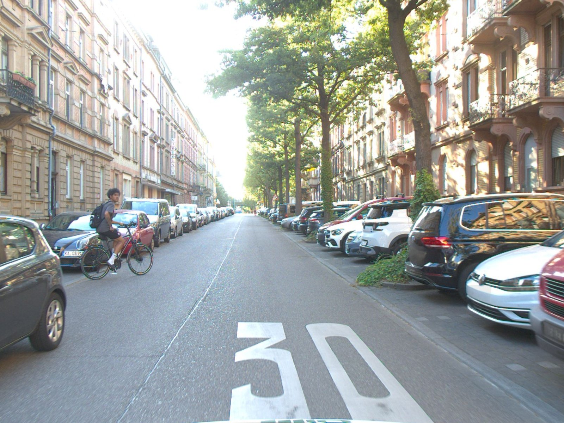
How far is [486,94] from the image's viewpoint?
25.4 metres

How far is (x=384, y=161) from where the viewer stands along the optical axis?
44.6 metres

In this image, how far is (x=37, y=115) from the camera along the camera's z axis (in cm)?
2113

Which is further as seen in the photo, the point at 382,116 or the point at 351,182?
the point at 351,182

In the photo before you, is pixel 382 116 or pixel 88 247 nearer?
pixel 88 247

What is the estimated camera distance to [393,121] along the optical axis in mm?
41453

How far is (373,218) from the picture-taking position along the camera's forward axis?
13.9 metres

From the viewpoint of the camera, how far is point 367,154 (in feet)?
168

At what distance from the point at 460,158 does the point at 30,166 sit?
788 inches

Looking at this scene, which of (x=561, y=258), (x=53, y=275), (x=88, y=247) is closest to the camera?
(x=561, y=258)

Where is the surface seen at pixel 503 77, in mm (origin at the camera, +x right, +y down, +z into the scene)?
(9526, -5499, 24516)

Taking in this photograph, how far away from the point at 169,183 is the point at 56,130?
38.7m

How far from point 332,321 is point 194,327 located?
190 centimetres

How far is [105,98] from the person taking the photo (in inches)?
1419

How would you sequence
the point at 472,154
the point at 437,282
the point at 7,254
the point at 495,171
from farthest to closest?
the point at 472,154 > the point at 495,171 > the point at 437,282 > the point at 7,254

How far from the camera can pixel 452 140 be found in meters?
29.5

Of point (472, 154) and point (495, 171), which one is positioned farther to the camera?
point (472, 154)

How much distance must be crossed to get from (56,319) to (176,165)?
2708 inches

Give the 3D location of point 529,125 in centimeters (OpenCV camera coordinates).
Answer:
(904, -299, 2087)

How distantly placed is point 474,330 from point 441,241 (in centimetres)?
210

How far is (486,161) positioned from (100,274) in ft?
61.1

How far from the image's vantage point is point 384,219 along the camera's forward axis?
13672 millimetres

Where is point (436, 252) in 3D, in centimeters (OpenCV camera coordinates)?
(244, 63, 903)
